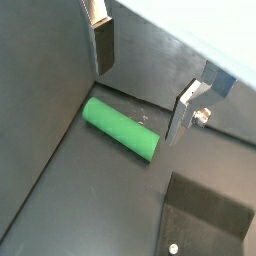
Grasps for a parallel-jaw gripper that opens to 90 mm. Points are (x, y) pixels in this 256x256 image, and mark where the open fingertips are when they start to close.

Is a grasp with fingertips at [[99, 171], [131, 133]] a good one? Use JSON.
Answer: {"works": false, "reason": "finger_hits_object"}

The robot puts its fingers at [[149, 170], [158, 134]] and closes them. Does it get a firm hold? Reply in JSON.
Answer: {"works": false, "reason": "off_balance"}

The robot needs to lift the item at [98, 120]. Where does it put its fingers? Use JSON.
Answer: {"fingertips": [[111, 150], [130, 116]]}

